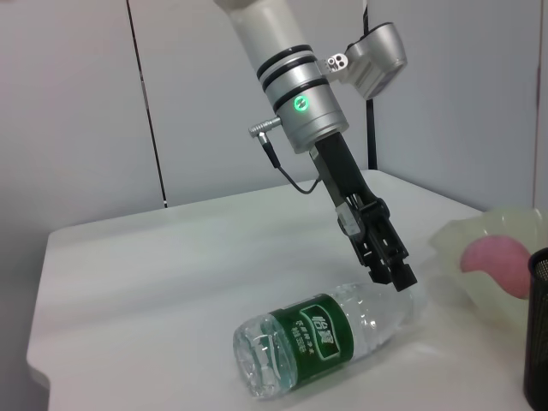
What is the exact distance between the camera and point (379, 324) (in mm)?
437

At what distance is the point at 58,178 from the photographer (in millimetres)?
871

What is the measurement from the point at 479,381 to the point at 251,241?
15.28 inches

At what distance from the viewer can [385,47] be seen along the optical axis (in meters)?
0.45

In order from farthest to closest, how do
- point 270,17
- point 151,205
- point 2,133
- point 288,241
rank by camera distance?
point 151,205 > point 2,133 > point 288,241 > point 270,17

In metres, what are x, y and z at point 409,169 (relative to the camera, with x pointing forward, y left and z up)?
(0.919, -0.230, 0.066)

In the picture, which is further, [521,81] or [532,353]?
[521,81]

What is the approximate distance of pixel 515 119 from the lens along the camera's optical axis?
0.66m

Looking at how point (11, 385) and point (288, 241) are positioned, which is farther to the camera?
point (11, 385)

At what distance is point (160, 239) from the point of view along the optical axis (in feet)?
2.53

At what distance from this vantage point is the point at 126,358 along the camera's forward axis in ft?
1.59

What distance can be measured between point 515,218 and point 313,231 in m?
0.27

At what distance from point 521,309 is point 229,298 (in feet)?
0.96

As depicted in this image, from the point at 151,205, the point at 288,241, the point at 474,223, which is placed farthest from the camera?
the point at 151,205

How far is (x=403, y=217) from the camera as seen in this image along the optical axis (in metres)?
0.76

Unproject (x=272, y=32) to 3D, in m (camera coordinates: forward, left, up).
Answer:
(0.440, 0.006, 0.147)

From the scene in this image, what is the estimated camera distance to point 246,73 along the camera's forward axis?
3.006 feet

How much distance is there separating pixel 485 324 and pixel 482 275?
0.07 m

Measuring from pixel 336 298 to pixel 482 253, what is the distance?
0.16 m

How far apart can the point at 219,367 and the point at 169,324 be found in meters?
0.10

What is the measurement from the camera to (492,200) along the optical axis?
733 mm

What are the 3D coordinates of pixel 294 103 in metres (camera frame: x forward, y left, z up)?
(0.442, -0.012, 0.088)

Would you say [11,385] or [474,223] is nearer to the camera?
[474,223]
